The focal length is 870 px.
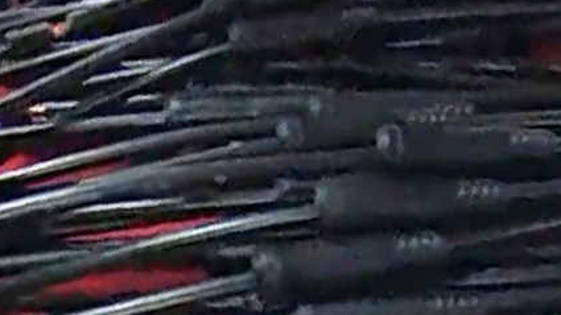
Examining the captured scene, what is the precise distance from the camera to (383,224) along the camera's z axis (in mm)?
334

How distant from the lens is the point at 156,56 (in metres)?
0.458

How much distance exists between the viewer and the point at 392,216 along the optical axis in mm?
335

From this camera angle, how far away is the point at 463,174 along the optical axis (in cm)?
34.3

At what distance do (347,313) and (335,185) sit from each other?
2.00 inches

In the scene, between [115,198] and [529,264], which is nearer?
[529,264]

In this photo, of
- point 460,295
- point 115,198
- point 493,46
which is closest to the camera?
point 460,295

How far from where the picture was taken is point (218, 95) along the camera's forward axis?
0.417m

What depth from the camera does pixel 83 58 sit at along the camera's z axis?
470 millimetres

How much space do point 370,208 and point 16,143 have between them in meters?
0.195

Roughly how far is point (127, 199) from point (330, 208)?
95mm

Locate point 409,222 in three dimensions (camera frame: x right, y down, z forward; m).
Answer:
(0.050, 0.025, 0.334)

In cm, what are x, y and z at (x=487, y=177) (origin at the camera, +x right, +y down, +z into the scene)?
(8.3, 0.8, 34.3)

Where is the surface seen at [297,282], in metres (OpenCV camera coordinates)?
(0.007, 0.048, 0.335)

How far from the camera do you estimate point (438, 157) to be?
346 millimetres

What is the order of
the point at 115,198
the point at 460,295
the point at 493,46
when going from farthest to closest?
the point at 493,46
the point at 115,198
the point at 460,295

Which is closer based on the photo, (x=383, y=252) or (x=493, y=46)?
(x=383, y=252)

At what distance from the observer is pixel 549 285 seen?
0.334m

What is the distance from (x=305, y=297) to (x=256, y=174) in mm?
61

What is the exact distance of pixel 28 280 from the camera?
1.257ft

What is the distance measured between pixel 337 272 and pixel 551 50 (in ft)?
0.641

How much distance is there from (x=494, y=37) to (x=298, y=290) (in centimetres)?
20.0

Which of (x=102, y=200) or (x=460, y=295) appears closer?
(x=460, y=295)
